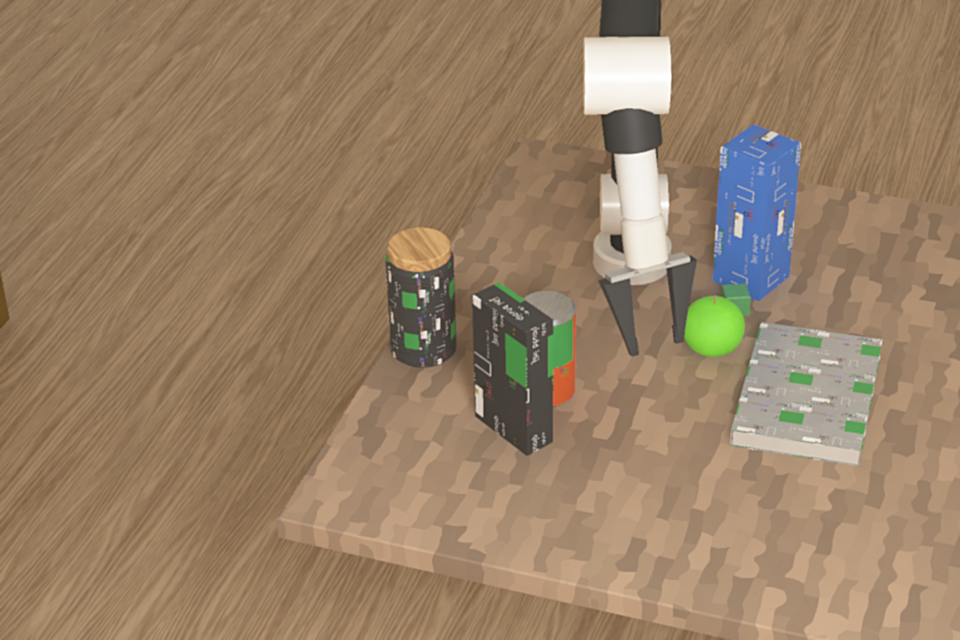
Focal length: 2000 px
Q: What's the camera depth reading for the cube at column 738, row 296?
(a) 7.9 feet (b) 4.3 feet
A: (a) 7.9 feet
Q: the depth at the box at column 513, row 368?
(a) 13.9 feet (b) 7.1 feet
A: (b) 7.1 feet
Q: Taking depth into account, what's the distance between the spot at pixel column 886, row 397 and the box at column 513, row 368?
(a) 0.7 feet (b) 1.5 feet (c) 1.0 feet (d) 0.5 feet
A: (b) 1.5 feet
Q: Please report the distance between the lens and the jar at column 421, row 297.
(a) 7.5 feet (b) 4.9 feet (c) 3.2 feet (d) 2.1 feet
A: (a) 7.5 feet
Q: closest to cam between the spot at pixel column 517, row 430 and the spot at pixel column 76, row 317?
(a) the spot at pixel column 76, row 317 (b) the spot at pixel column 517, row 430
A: (b) the spot at pixel column 517, row 430
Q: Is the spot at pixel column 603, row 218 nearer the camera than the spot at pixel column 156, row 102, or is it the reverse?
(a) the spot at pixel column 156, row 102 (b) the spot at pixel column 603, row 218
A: (b) the spot at pixel column 603, row 218
